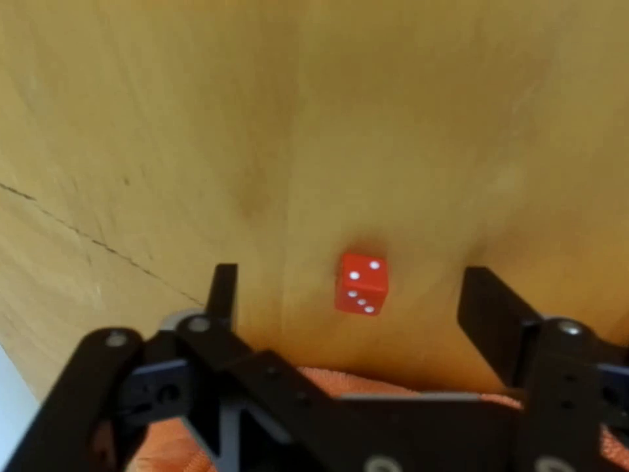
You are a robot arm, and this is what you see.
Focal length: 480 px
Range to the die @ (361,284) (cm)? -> 16.6 cm
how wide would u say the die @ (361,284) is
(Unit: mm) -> 17 mm
